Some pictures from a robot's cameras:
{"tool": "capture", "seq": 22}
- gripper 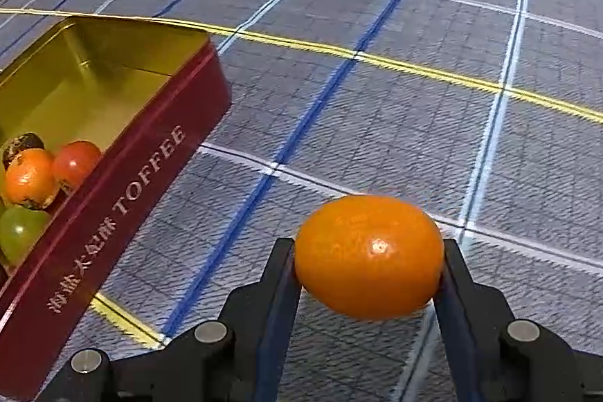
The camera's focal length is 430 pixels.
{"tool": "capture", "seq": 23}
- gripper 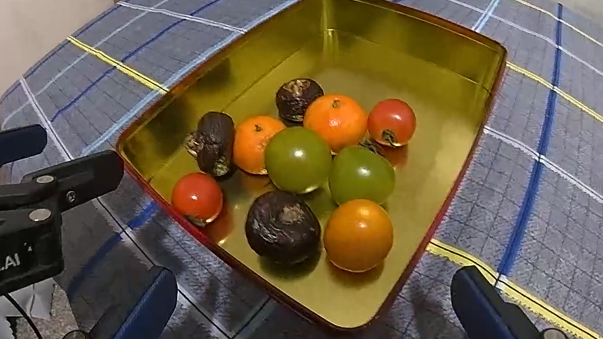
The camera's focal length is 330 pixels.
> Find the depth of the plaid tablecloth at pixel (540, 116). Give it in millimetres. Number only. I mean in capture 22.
247
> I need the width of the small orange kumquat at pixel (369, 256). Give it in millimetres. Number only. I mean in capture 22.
38
